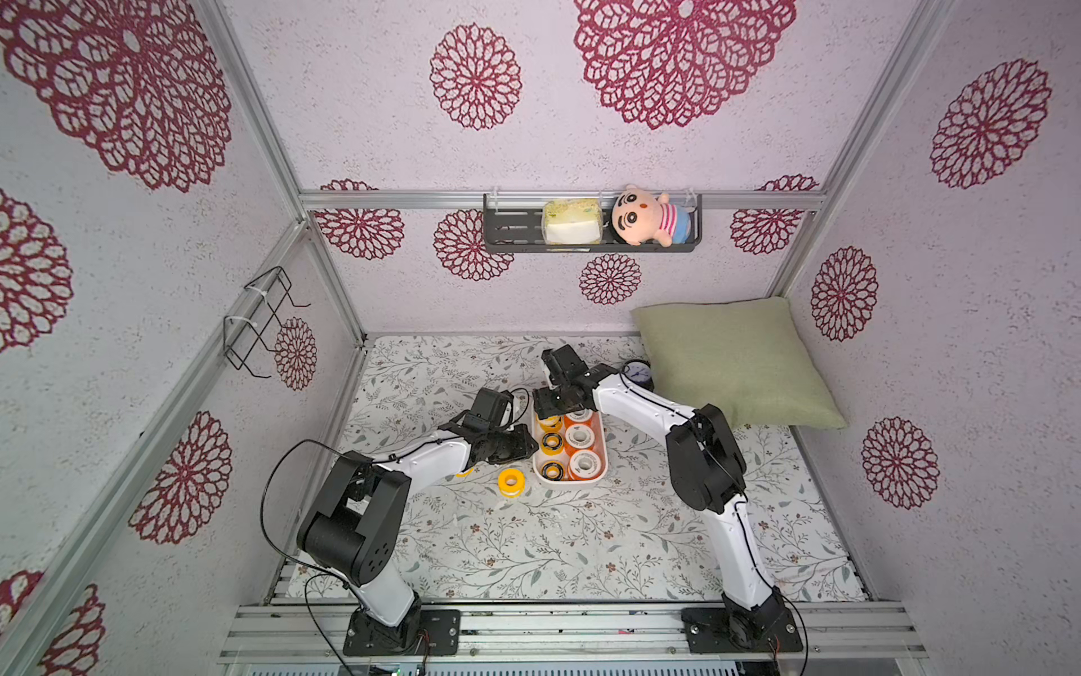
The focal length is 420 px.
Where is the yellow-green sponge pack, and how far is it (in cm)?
(565, 222), 92.4 cm
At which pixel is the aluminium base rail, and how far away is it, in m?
(837, 626), 0.775 m
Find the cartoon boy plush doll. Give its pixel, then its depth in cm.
(637, 217), 86.0 cm
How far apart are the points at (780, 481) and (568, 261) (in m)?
0.73
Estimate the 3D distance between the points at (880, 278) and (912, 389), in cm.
23.3
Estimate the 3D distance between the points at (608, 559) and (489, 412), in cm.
39.3
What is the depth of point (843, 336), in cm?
94.2
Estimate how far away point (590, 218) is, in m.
0.92
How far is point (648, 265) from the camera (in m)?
1.12
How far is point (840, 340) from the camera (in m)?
0.95
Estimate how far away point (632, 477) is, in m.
0.95
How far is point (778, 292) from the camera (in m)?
1.14
